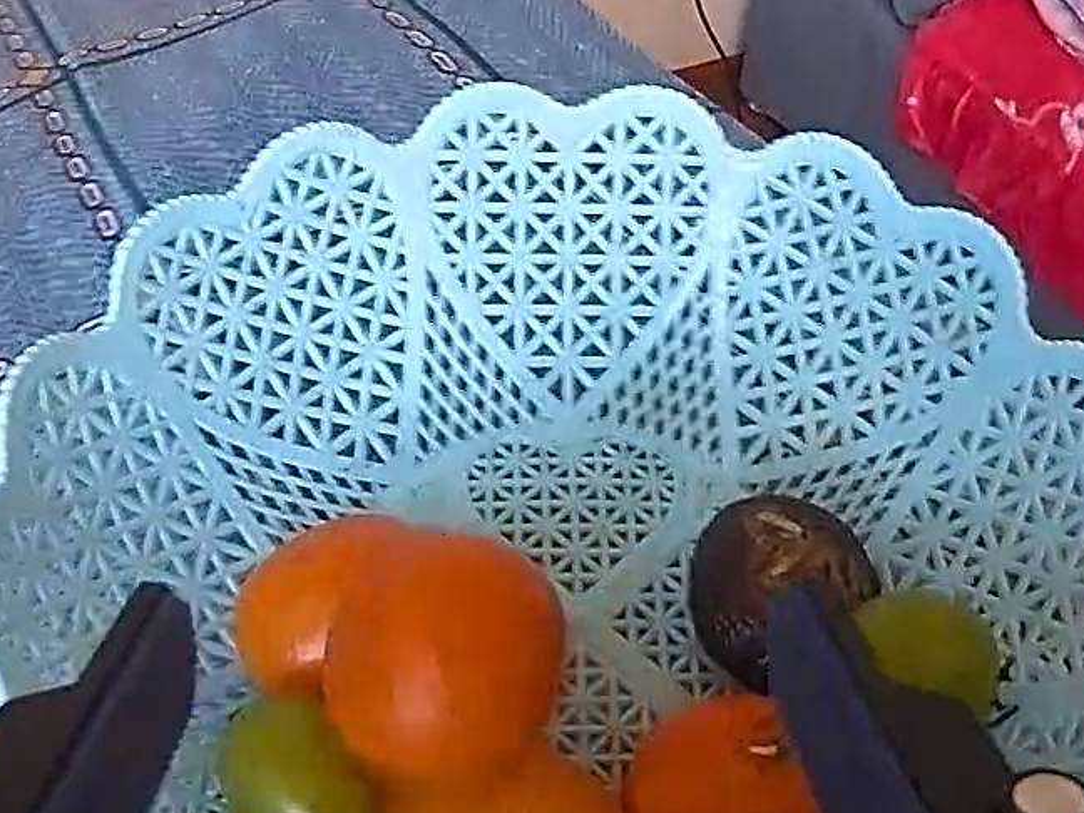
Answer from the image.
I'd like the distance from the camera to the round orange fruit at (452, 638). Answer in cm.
approximately 14.7 cm
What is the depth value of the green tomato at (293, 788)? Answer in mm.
approximately 147 mm
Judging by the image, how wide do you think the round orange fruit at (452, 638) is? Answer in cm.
approximately 3.6 cm
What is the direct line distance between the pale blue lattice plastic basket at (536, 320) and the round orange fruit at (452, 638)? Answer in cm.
approximately 10.7 cm
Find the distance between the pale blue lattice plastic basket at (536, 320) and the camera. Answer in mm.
approximately 242 mm
